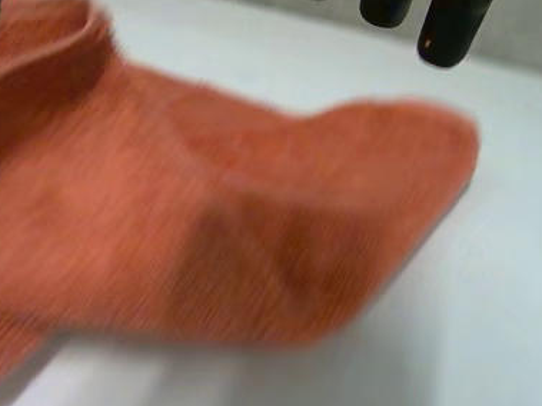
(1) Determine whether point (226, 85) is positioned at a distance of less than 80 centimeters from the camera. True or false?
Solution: true
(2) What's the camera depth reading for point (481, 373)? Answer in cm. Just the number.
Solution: 23.7
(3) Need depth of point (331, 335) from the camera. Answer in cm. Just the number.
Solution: 24.1
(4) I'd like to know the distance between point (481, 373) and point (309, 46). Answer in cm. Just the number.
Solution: 42.2
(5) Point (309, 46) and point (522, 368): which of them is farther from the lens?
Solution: point (309, 46)
